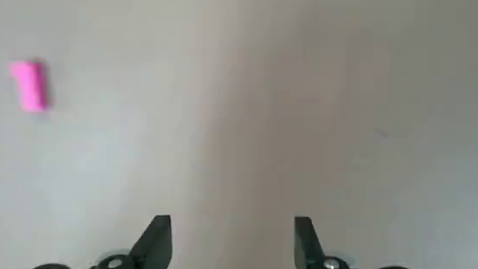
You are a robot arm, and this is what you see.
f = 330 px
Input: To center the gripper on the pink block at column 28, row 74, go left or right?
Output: Left
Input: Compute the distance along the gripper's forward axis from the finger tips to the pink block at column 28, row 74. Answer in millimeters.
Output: ~110 millimeters
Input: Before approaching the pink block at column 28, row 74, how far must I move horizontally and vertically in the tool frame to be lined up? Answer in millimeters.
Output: Left: 168 millimeters and up: 75 millimeters
